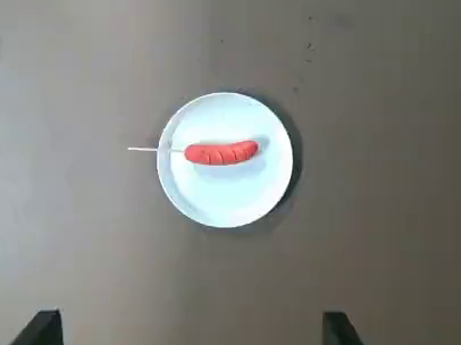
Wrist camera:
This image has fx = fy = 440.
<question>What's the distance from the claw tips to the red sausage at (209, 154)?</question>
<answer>Around 43.4 cm to the red sausage at (209, 154).</answer>
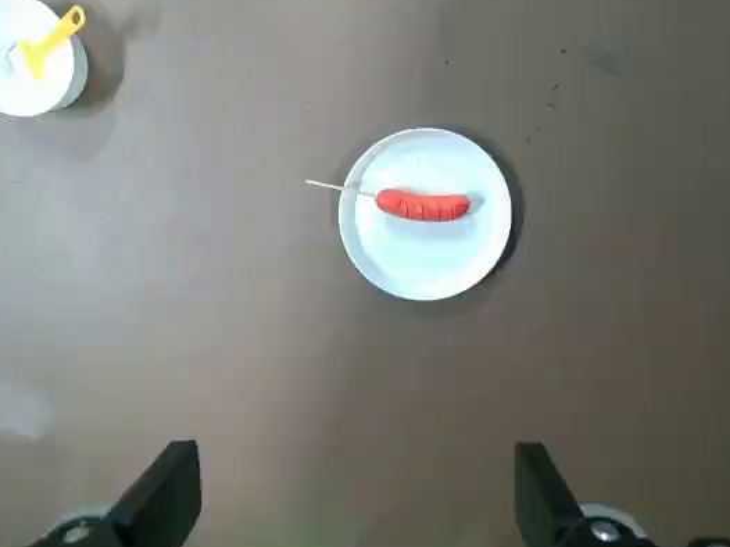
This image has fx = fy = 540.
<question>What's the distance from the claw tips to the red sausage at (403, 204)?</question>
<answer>Around 42.0 cm to the red sausage at (403, 204).</answer>
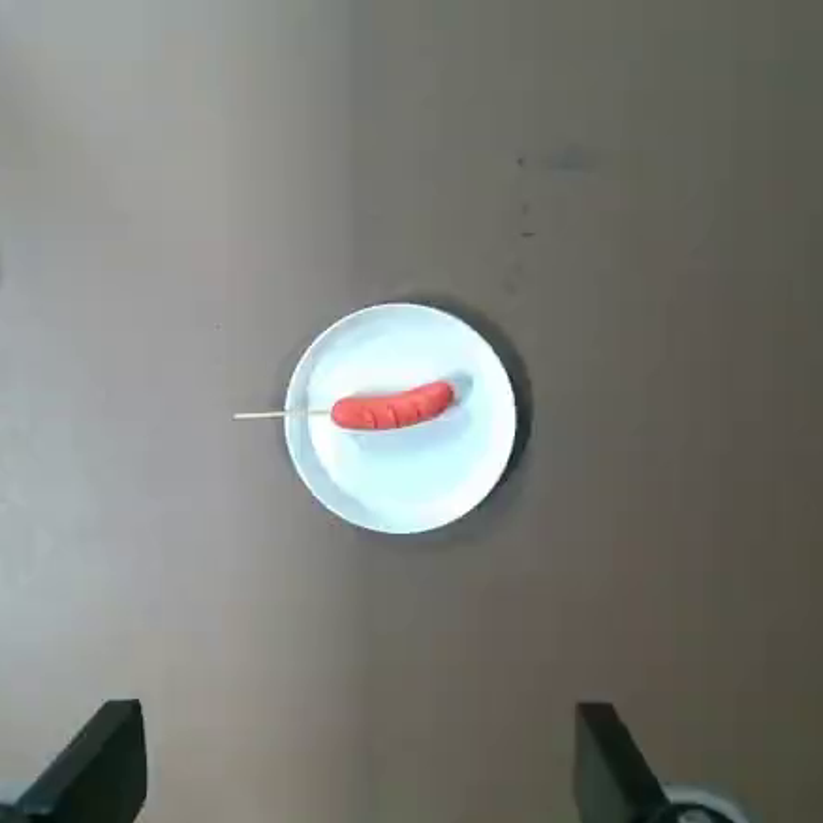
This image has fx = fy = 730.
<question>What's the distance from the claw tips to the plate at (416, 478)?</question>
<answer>Around 44.9 cm to the plate at (416, 478).</answer>
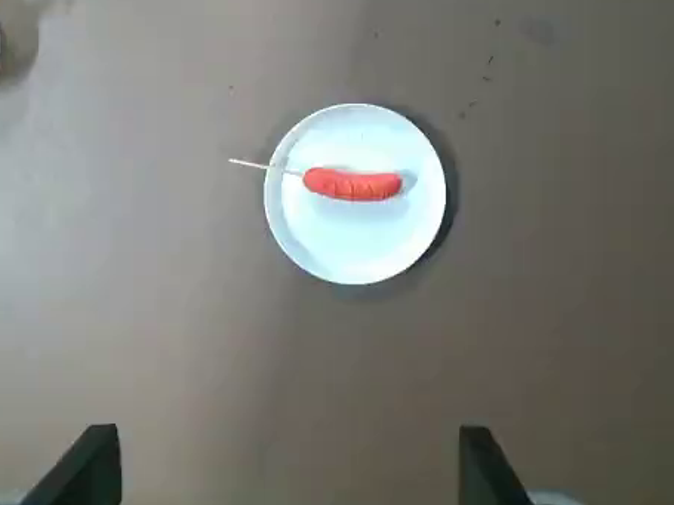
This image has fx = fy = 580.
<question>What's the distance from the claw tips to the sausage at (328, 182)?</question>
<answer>Around 42.5 cm to the sausage at (328, 182).</answer>
